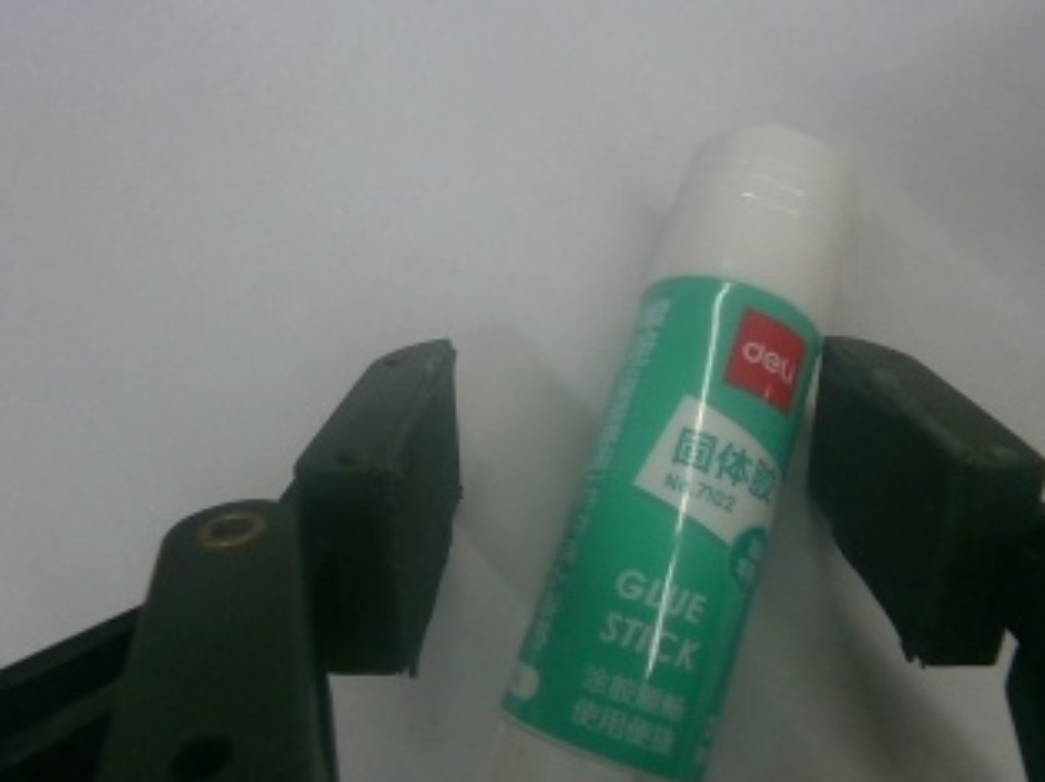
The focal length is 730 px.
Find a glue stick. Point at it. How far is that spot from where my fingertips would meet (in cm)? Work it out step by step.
Where the fingertips would meet: at (642, 441), depth ~ 11.2 cm
Glue stick: at (614, 703), depth ~ 7.5 cm
Ahead = object depth - fingertip depth = 7.5 - 11.2 = -3.7 cm
Right of the fingertips ~ -0.6 cm
Down from the fingertips ~ 2.5 cm
Straight-line distance = sqrt(ahead**2 + right**2 + down**2) = sqrt((-3.7)**2 + (-0.6)**2 + 2.5**2) = 4.5 cm
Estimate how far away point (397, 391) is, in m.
0.082
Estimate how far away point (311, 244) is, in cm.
12.5
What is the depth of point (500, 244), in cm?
12.3
